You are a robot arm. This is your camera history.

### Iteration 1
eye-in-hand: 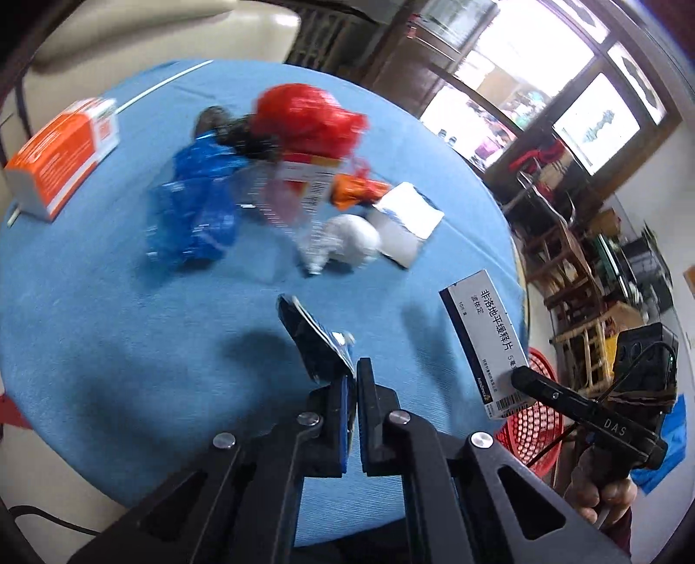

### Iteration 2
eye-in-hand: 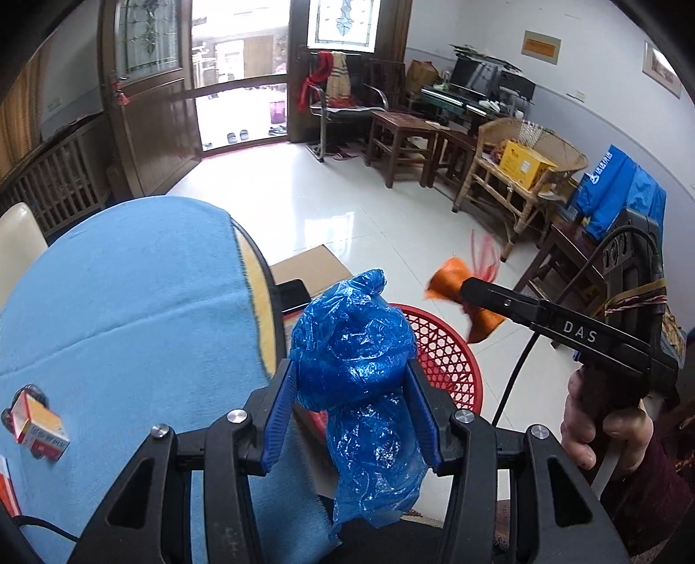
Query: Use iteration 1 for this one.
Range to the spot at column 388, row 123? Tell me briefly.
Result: 50.2 cm or so.
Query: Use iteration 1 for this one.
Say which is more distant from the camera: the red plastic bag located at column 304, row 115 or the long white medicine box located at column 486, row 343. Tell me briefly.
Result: The long white medicine box is the farther one.
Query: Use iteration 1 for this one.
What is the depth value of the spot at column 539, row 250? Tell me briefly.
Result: 185.5 cm.
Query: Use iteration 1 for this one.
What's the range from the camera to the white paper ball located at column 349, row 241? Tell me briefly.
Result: Estimated at 21.5 cm.
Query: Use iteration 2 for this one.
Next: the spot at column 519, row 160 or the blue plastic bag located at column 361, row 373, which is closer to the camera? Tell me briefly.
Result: the blue plastic bag located at column 361, row 373
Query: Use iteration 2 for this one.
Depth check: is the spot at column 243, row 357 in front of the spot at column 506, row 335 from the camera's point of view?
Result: Yes
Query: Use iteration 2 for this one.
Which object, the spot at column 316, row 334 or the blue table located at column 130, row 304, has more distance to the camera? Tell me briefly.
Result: It would be the blue table located at column 130, row 304.
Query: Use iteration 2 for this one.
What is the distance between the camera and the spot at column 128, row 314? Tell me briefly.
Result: The camera is 28.6 cm from the spot at column 128, row 314.
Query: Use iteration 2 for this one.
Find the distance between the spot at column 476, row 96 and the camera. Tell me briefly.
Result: Roughly 153.1 cm from the viewpoint.
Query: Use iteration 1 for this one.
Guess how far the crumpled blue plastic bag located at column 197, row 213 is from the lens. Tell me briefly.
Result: It's about 16.0 cm away.
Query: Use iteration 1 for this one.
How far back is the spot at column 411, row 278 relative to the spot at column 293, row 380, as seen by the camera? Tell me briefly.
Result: The spot at column 411, row 278 sits 9.6 cm further back.
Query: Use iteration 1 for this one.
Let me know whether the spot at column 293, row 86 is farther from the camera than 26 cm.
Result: No
